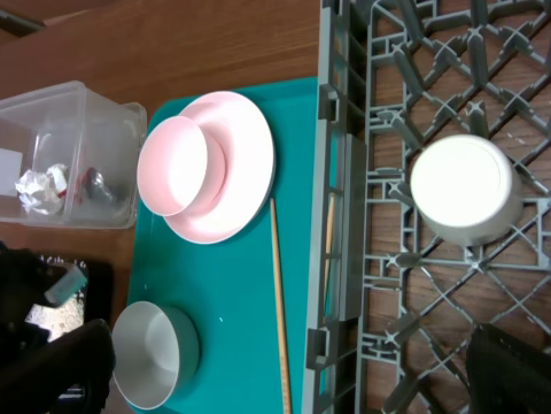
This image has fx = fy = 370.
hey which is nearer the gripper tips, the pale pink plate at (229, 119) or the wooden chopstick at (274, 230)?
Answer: the wooden chopstick
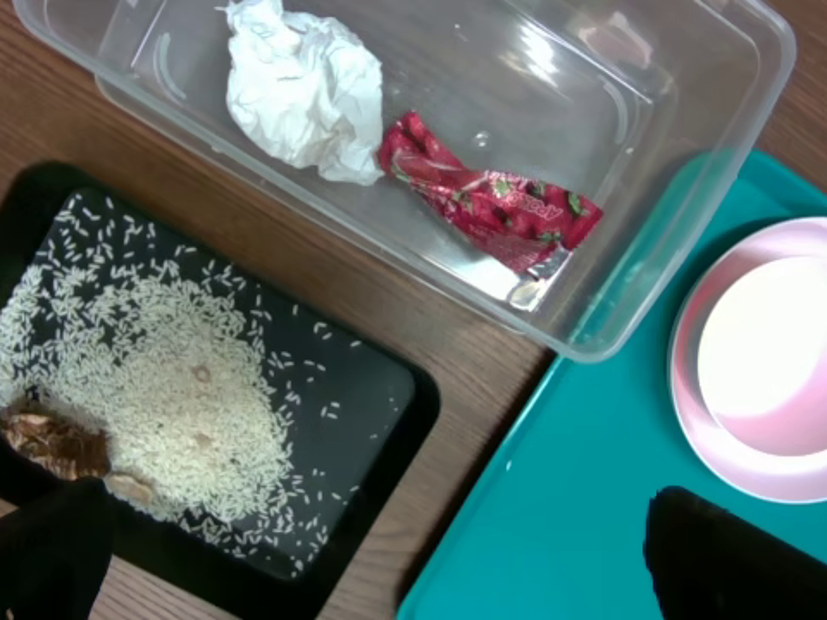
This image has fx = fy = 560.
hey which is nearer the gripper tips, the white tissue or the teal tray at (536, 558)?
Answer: the white tissue
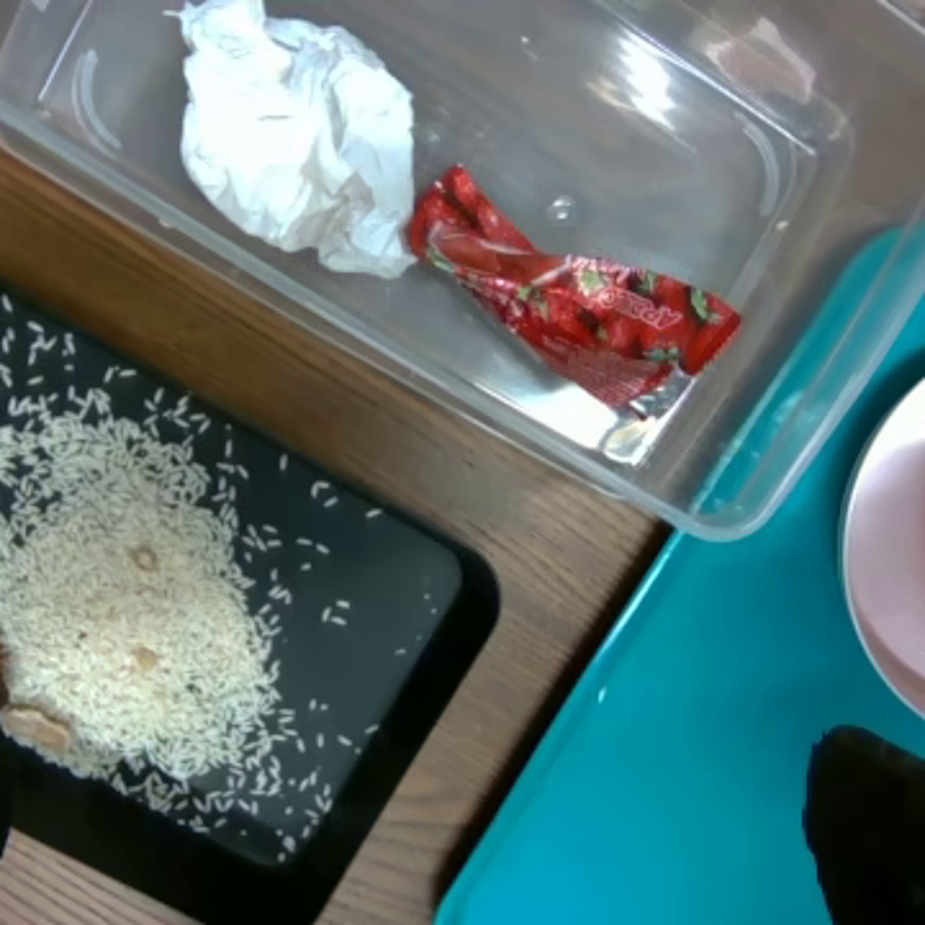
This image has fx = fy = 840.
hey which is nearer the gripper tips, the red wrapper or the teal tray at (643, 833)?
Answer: the red wrapper
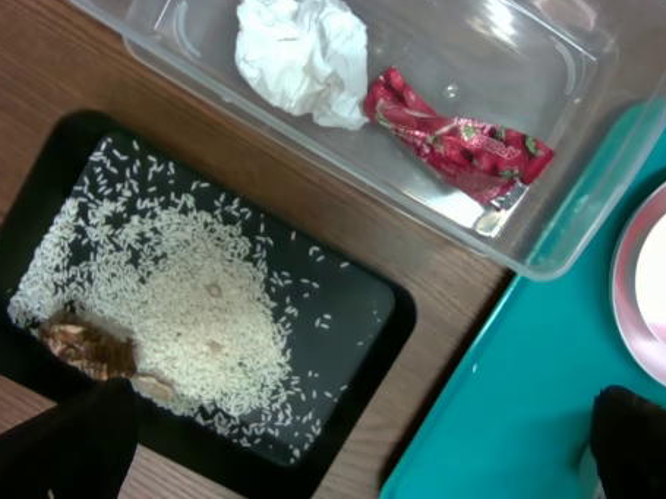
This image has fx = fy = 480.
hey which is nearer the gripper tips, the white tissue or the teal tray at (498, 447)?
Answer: the white tissue
